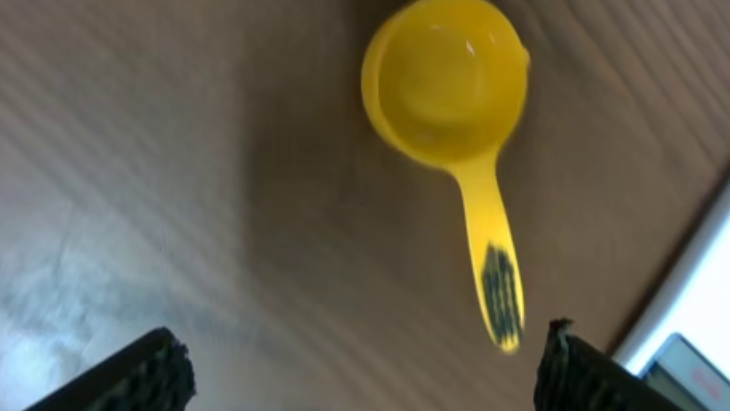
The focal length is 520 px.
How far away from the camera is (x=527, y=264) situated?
240 millimetres

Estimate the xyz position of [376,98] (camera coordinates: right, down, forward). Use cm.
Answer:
(0.4, -3.9, 18.8)

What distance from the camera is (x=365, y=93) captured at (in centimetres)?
19.9

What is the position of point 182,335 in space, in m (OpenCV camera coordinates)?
(-0.069, 0.049, 0.200)

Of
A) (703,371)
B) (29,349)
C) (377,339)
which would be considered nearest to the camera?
(29,349)

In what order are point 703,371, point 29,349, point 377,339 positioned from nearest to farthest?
point 29,349
point 377,339
point 703,371

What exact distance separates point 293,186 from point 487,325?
10.7 cm

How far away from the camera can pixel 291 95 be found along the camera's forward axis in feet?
0.678

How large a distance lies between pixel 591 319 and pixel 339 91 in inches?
6.37

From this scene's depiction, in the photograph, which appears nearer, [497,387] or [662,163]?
[497,387]

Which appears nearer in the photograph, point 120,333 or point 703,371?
point 120,333

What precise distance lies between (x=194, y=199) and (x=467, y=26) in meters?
0.125

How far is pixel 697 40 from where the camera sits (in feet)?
0.859

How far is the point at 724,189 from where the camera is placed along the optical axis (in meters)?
0.271

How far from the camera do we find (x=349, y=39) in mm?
212

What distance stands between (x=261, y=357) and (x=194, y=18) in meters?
0.134

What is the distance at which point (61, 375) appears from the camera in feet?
0.622

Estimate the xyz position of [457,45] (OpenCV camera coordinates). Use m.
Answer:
(0.038, -0.065, 0.210)

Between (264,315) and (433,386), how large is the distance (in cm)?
8.1

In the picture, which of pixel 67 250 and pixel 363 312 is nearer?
pixel 67 250

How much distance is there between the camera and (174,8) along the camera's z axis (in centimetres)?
19.3

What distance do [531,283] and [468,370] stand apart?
1.91 inches

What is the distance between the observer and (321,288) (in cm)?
21.4
